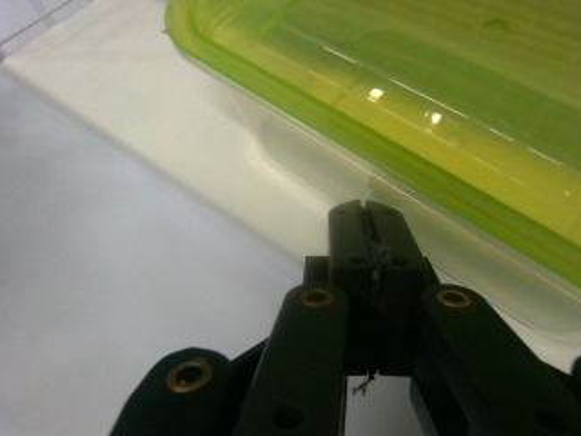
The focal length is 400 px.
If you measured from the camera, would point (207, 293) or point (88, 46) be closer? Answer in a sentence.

The nearer one is point (207, 293).

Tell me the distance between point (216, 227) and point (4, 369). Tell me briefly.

Straight line: 78 mm.

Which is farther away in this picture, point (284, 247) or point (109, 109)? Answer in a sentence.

The more distant is point (109, 109).

